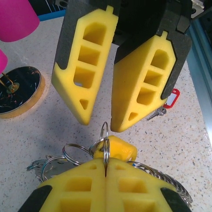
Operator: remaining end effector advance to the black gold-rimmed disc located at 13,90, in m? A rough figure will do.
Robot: ~0.32m
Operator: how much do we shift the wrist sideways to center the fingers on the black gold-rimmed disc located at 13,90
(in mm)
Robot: Left 230mm
